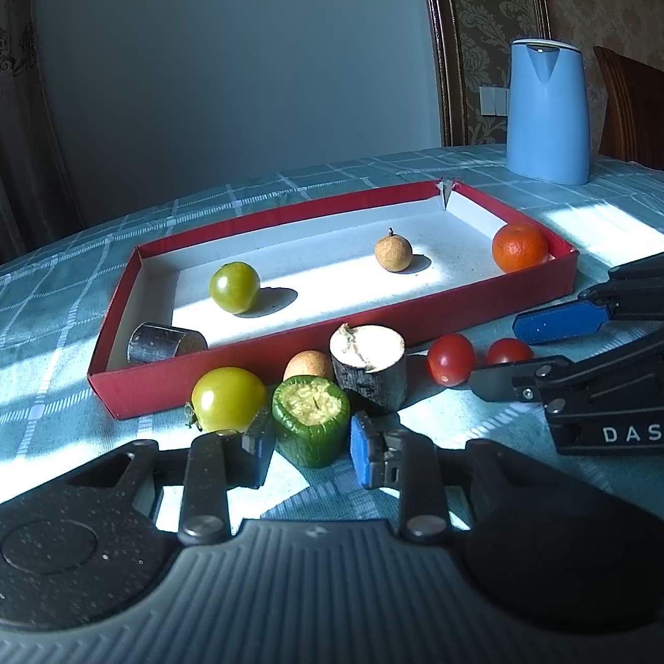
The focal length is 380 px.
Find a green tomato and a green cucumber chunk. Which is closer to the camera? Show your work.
Green tomato: pixel (236, 284), depth ~ 24.4 cm
Green cucumber chunk: pixel (310, 409), depth ~ 14.6 cm
Compare the depths: 14.6 < 24.4
Closer: green cucumber chunk
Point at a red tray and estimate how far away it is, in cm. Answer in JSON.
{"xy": [313, 250], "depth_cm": 32.8}
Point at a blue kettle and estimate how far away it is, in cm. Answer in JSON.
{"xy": [548, 116], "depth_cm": 42.5}
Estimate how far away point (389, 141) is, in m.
1.052
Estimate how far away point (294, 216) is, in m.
0.343
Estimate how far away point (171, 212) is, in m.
0.529
